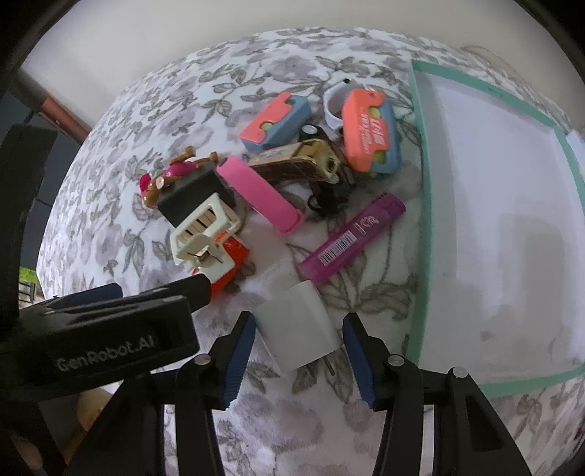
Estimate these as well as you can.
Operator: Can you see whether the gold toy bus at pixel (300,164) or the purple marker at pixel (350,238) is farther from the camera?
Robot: purple marker
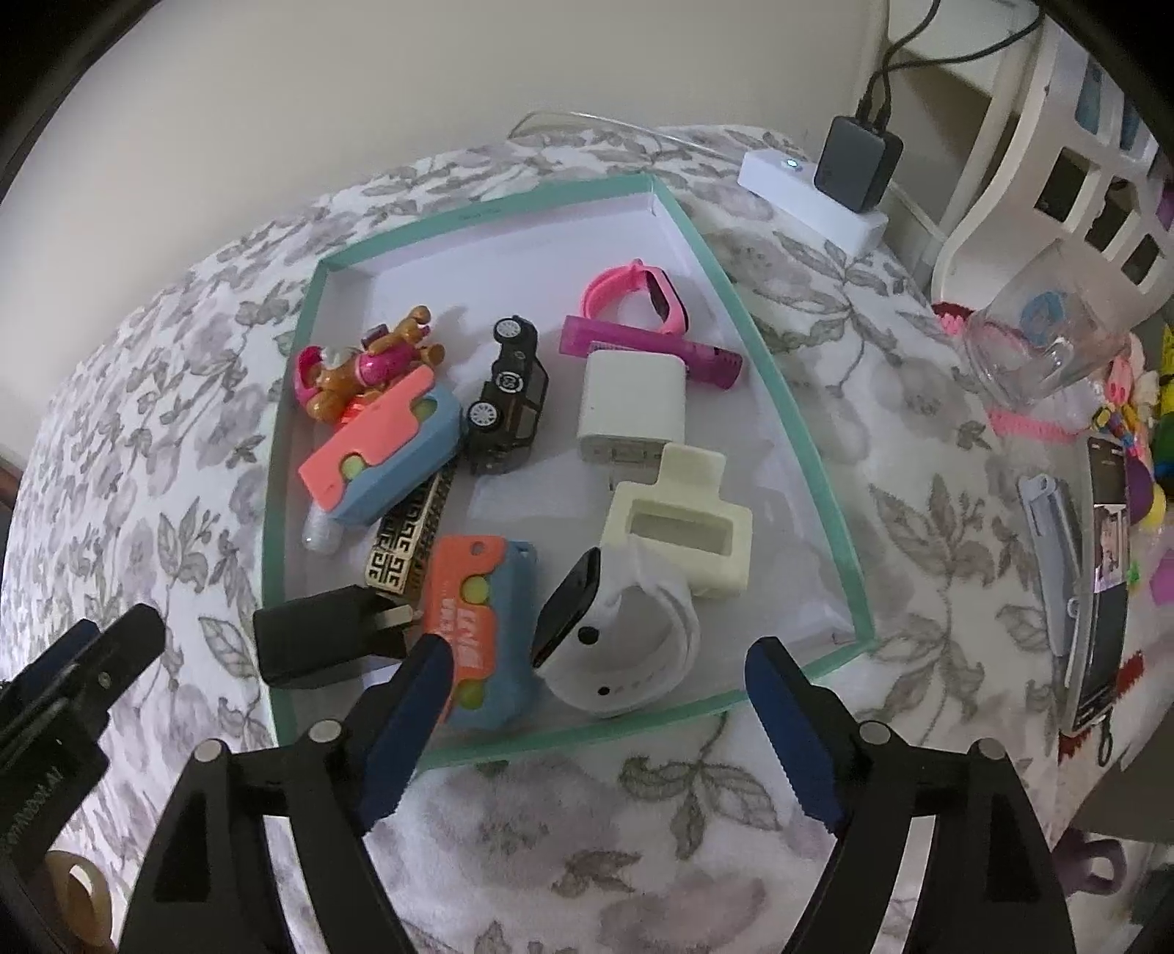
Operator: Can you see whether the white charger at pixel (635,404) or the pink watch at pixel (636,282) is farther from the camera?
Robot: pink watch
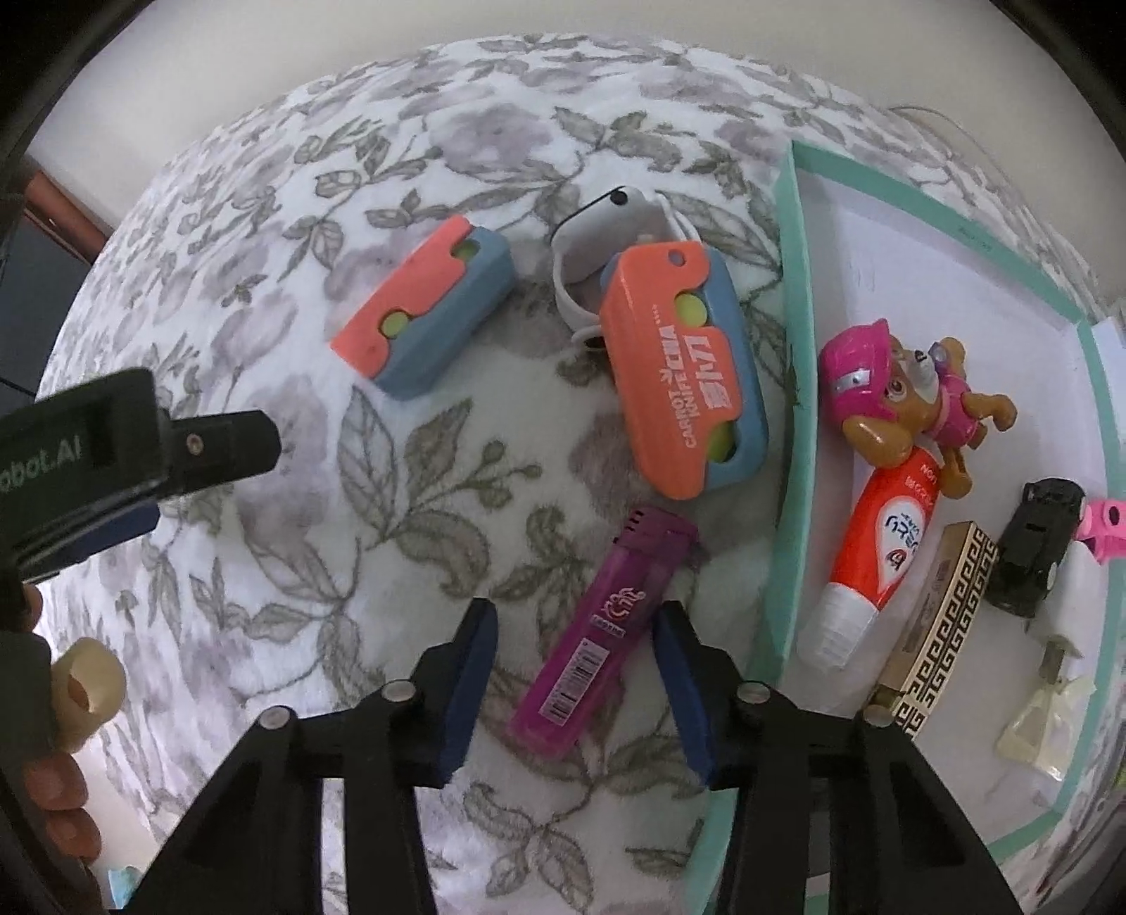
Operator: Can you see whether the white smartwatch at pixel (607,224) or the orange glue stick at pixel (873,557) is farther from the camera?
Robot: white smartwatch
